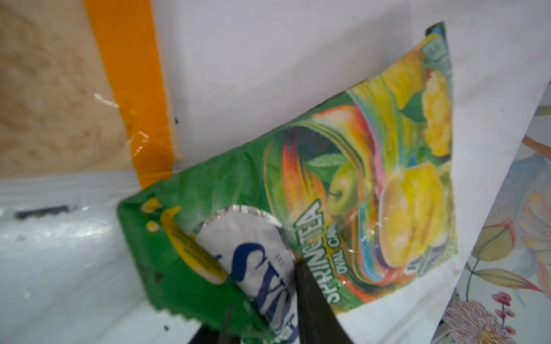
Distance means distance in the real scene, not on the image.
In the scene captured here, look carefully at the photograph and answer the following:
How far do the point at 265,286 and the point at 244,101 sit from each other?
0.215 ft

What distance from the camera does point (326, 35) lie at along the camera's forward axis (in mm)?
82

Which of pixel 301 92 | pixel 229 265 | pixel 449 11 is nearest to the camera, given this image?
pixel 229 265

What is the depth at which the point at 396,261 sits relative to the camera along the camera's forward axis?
99 mm

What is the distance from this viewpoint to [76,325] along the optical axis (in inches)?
3.00

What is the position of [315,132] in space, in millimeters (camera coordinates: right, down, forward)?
(14, -13, 69)

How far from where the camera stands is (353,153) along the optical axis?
73mm

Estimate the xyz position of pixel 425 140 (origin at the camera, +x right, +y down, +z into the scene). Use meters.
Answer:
(0.063, -0.013, 0.083)

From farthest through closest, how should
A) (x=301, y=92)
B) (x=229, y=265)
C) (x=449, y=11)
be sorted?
(x=449, y=11) → (x=301, y=92) → (x=229, y=265)

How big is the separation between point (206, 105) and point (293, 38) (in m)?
0.043

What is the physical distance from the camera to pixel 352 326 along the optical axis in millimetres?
185

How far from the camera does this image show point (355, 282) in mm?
99

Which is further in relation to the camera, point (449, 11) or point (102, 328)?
point (449, 11)

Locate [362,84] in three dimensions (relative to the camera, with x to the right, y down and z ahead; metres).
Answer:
(0.033, -0.031, 0.073)

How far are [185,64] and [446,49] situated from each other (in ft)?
0.337

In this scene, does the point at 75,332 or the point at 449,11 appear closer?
the point at 75,332

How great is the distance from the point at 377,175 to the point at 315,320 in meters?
0.054

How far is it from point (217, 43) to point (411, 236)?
11.4cm

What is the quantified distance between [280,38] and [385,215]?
83mm

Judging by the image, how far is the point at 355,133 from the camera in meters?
0.072

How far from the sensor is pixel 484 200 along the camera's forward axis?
0.239 metres

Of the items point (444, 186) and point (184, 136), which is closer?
point (184, 136)

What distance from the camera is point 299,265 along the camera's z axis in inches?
3.40
